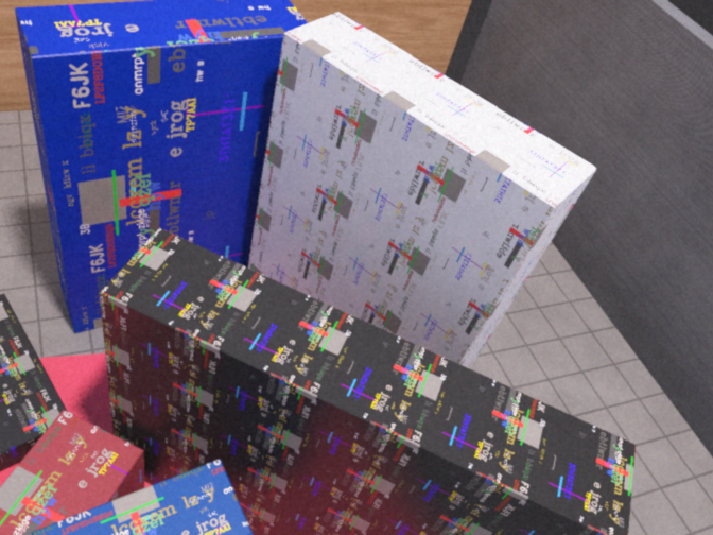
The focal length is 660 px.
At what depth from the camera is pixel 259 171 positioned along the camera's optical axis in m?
0.52

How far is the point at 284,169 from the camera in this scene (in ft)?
1.56

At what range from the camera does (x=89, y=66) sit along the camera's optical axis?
38.3 centimetres

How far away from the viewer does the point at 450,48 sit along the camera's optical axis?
3.024ft

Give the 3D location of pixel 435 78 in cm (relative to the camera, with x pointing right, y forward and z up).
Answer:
(4.9, 41.3, 11.7)

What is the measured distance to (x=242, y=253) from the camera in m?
0.58

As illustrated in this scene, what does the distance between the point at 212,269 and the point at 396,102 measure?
14.3 cm

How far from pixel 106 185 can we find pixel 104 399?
0.593ft

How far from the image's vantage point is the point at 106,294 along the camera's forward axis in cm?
33.8

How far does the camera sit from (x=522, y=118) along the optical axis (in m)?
0.86

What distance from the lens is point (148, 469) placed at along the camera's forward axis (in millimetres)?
469

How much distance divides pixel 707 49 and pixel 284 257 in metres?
0.43

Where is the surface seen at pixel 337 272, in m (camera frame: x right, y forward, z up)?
(-0.014, 0.495, -0.004)

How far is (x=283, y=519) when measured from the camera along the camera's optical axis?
43.6 cm

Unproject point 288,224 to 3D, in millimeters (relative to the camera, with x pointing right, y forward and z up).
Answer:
(-53, 506, 33)

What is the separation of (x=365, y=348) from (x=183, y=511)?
0.399ft

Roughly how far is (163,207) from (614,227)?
1.638 ft

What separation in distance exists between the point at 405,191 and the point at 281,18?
15.3cm
